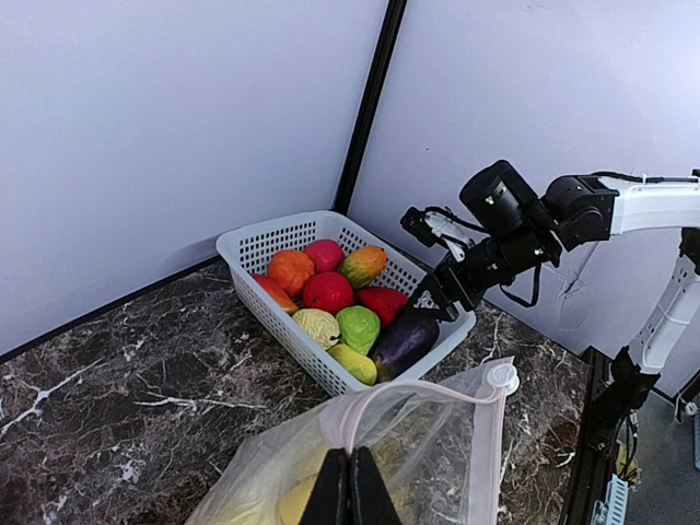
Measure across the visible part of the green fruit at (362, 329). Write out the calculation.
Actual size ~ 6.4 cm
Edges: (337, 315), (376, 338)
Apparent size = sqrt((376 - 337)**2 + (338 - 315)**2) = 45 px
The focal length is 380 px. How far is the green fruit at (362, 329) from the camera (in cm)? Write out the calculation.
Distance = focal length * actual size / apparent size = 380 * 6.4 / 45 = 54.0 cm
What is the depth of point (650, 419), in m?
0.550
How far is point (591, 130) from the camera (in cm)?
58.8
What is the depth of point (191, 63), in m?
0.459
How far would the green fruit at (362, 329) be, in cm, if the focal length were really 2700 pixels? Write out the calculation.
Distance = focal length * actual size / apparent size = 2700 * 6.4 / 45 = 384.0 cm
